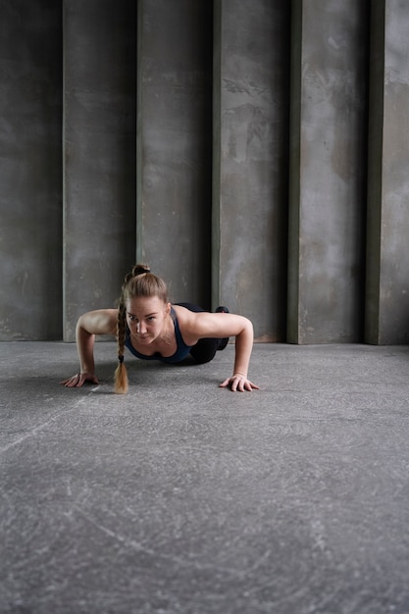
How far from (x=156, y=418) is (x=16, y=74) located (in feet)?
20.7

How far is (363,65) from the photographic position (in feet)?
21.0

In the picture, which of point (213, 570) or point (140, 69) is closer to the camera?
point (213, 570)

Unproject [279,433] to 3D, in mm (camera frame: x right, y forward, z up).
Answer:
(395, 2363, -667)

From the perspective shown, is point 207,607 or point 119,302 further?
point 119,302

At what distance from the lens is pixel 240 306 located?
6.53 m

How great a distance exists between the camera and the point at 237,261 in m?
6.49

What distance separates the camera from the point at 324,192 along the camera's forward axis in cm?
637

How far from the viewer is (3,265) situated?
6.67 meters

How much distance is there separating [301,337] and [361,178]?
8.14 feet

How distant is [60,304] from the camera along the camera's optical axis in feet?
22.5

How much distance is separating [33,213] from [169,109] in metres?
2.56

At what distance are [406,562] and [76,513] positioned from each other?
3.31 feet

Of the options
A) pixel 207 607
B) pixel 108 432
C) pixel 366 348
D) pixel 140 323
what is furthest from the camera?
pixel 366 348

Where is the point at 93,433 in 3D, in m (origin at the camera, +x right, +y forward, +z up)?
(-0.58, 2.35, -0.66)

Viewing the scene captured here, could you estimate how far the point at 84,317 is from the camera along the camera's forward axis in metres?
3.42

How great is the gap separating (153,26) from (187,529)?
22.7ft

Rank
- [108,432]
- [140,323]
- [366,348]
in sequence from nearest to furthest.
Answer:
[108,432] → [140,323] → [366,348]

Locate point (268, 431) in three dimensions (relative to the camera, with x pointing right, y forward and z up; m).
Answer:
(0.34, 2.40, -0.67)

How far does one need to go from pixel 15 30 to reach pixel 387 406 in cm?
729

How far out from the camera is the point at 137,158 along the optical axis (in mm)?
6559

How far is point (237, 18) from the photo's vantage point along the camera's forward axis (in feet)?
20.9

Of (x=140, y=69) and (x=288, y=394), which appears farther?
(x=140, y=69)
